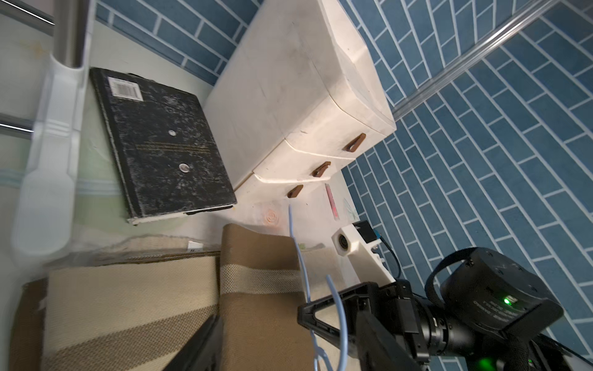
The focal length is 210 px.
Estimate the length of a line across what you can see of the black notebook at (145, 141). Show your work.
Actual span ≈ 15.4 cm
Endpoints: (112, 151), (208, 125)
Span in the image = √((208 - 112)² + (151 - 125)²) = 99 px
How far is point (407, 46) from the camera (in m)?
0.56
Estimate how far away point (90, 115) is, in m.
0.27
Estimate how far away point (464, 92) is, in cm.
62.3
